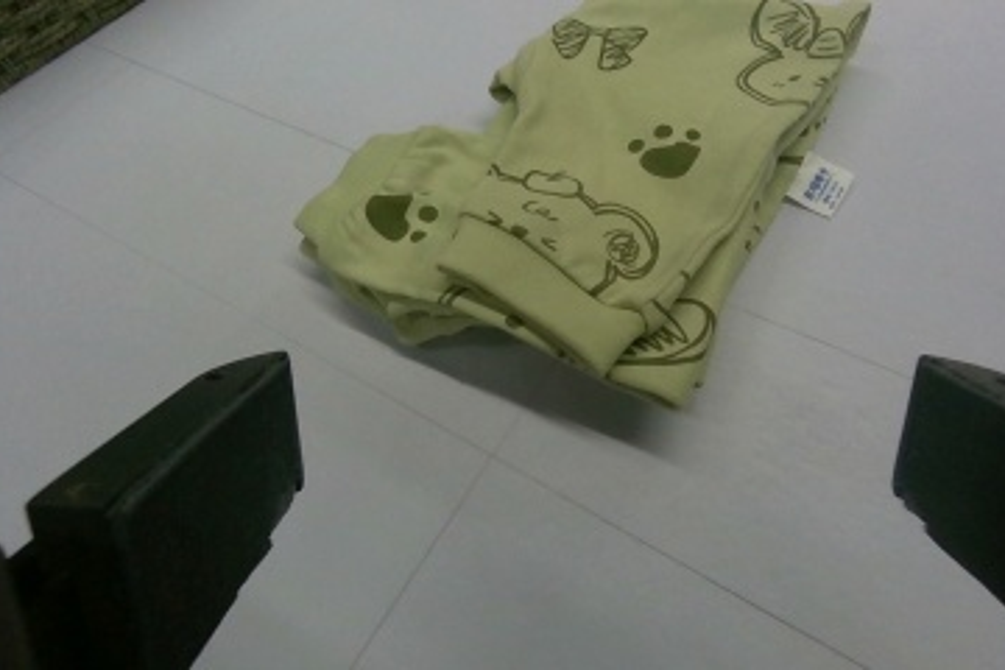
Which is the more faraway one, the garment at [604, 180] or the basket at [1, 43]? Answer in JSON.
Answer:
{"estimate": "basket"}
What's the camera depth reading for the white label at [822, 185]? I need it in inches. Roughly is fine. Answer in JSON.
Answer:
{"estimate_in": 10}
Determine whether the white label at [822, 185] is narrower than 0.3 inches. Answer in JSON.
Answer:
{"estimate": false}
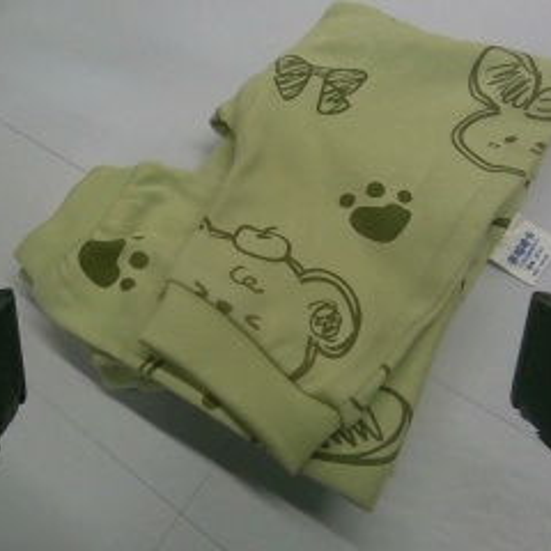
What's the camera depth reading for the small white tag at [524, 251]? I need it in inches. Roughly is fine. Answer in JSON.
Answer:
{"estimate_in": 8}
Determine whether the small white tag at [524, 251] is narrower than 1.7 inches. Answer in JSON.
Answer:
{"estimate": true}
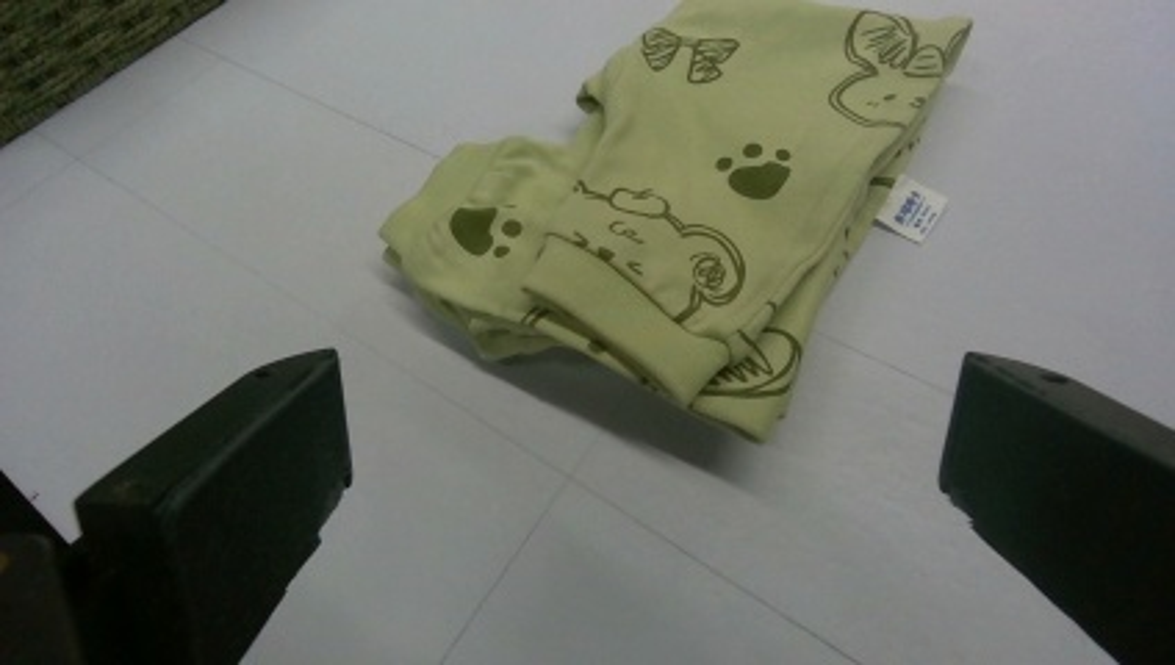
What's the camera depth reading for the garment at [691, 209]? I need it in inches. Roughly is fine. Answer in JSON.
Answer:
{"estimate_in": 9}
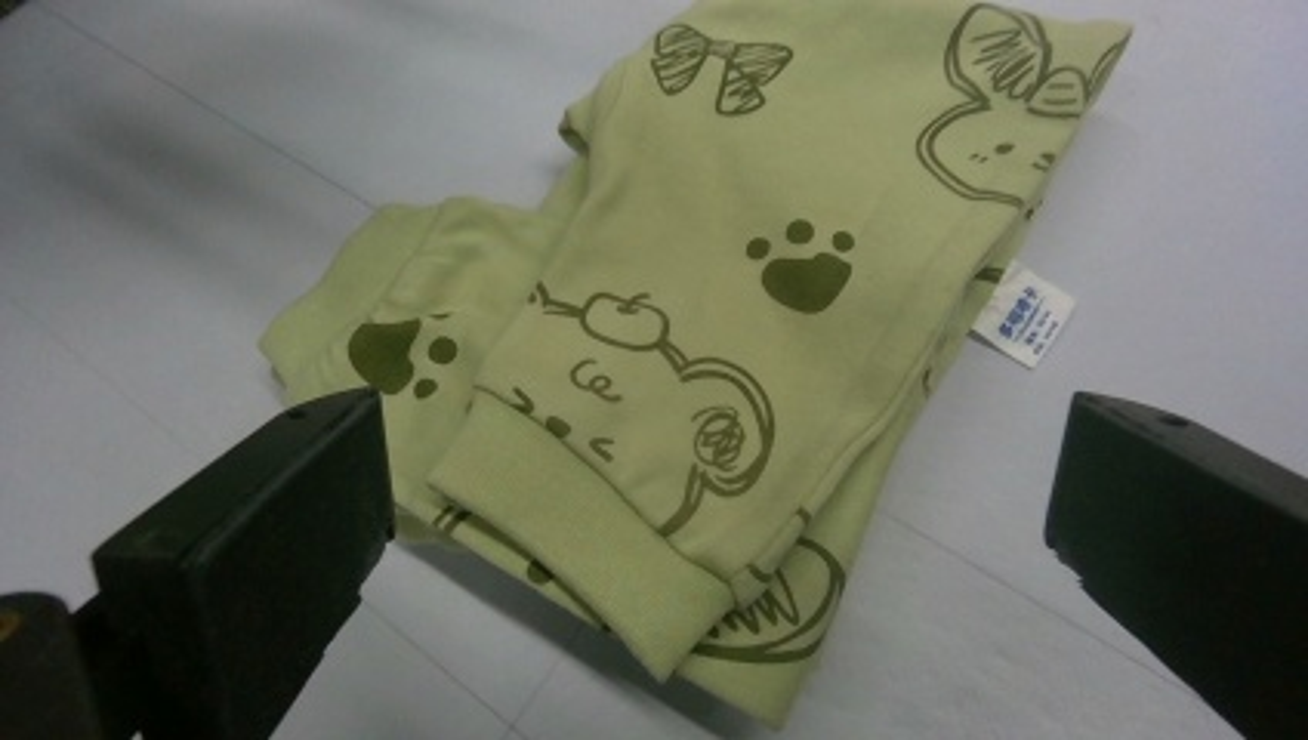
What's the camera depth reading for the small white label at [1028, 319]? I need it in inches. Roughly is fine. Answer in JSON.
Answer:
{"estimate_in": 7}
